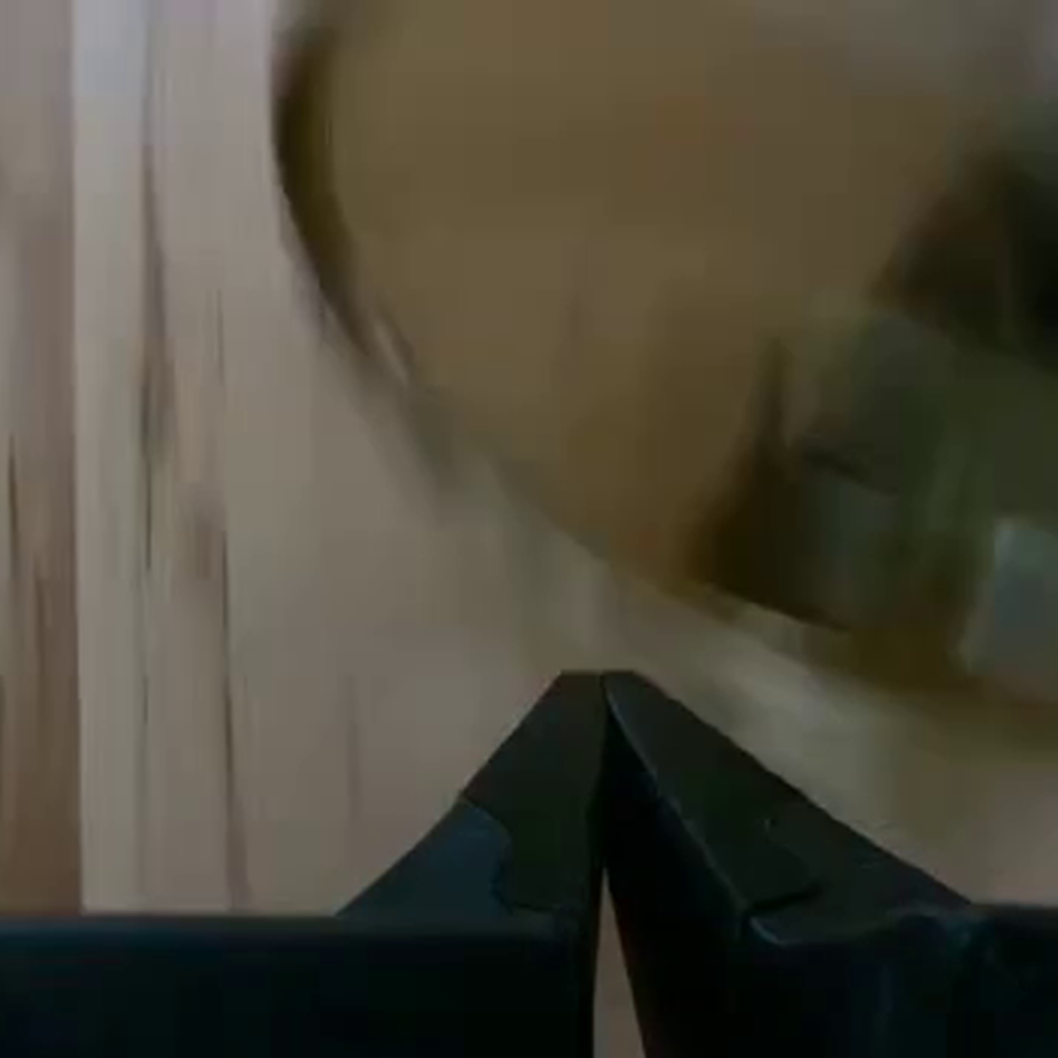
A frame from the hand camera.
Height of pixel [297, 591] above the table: 0.0 centimeters
